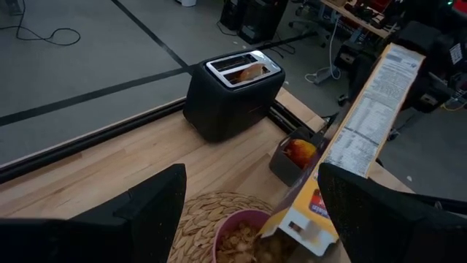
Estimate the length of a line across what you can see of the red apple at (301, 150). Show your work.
True span ≈ 6.7 cm
Endpoints: (292, 161), (308, 142)
Span in pixels = √((308 - 292)² + (161 - 142)²) = 25 px
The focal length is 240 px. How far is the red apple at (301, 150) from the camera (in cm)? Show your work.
Distance from the camera = focal length × true span / span in pixels = 240 × 6.7 / 25 = 64.3 cm
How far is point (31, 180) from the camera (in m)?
0.434
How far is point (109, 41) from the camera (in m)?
2.231
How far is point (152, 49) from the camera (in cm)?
234.3
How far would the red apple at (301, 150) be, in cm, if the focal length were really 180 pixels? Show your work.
Distance from the camera = focal length × true span / span in pixels = 180 × 6.7 / 25 = 48.2 cm
